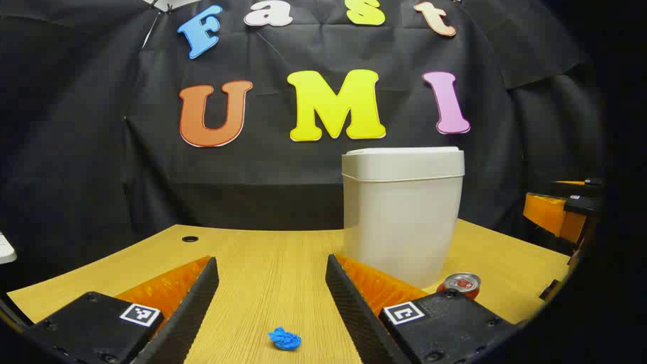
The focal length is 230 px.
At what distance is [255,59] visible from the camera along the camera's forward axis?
68.5 cm

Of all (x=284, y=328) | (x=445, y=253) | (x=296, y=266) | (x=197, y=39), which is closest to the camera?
(x=284, y=328)

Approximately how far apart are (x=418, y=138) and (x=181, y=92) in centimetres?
88.3

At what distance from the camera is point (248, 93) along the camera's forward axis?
27.05 inches

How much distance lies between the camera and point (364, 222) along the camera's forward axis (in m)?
0.311

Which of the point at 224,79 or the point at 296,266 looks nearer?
the point at 296,266

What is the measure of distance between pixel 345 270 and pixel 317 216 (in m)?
0.620

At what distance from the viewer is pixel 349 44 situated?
729mm

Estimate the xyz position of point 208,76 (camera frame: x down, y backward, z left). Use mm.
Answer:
(-438, -664, 404)

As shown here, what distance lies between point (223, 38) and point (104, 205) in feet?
2.866

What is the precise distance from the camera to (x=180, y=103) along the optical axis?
65.2cm

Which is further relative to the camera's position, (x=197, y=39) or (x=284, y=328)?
(x=197, y=39)

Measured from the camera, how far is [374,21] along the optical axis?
738mm

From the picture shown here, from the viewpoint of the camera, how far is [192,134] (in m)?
0.663

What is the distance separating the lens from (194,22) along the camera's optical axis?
0.634 metres

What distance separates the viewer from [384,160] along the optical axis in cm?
28.7

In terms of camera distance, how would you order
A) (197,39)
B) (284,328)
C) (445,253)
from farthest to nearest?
(197,39) > (445,253) > (284,328)

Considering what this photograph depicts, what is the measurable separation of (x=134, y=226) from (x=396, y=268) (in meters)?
0.909

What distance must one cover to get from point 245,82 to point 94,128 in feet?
1.976

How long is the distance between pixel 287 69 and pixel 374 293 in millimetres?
797

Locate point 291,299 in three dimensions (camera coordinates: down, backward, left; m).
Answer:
(0.230, -0.340, 0.044)

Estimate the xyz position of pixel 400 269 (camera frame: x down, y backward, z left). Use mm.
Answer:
(154, -318, -126)

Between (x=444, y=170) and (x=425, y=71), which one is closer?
(x=444, y=170)
